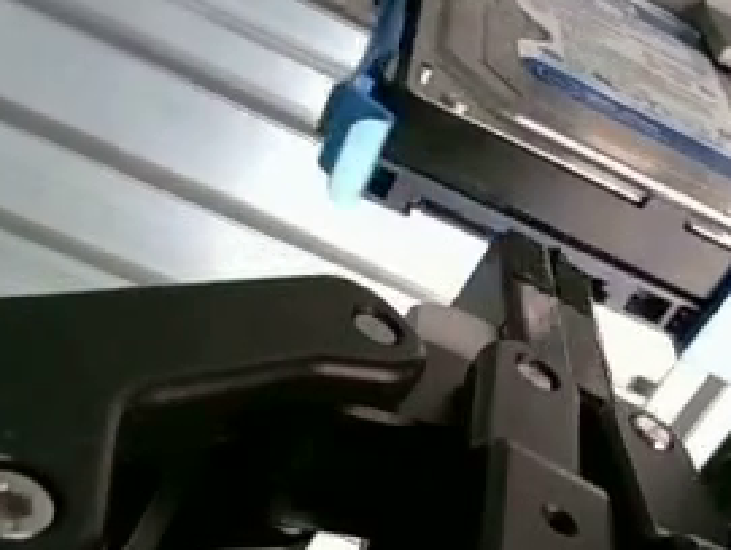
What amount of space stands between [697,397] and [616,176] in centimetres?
22.5

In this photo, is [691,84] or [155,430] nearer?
[155,430]

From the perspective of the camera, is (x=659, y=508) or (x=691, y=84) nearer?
(x=659, y=508)

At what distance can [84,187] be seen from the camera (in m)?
0.37

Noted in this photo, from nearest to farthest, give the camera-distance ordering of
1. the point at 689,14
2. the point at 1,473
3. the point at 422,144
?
1. the point at 1,473
2. the point at 422,144
3. the point at 689,14

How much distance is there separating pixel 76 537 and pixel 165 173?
0.30 meters

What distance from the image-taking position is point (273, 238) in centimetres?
37.4

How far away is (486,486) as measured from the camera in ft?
0.31

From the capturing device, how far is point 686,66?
0.27 m

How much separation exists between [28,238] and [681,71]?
0.23 m

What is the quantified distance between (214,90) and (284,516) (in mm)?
260

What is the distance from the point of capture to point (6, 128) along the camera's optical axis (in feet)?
1.20

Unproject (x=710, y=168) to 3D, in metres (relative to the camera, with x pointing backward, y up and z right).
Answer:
(-0.212, 0.021, 0.069)

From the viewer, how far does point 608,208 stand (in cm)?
18.6

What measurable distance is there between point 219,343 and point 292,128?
0.856 ft

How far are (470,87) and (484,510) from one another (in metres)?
0.11

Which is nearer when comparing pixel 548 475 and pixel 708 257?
pixel 548 475

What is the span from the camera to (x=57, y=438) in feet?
0.26

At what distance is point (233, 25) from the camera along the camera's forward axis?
0.34 metres

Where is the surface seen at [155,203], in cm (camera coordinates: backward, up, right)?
(-37.3, 2.3, -7.0)

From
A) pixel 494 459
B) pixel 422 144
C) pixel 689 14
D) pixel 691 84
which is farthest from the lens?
pixel 689 14

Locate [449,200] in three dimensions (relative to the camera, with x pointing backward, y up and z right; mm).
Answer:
(-189, 13, 15)

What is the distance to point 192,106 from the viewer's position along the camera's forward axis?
1.162 ft
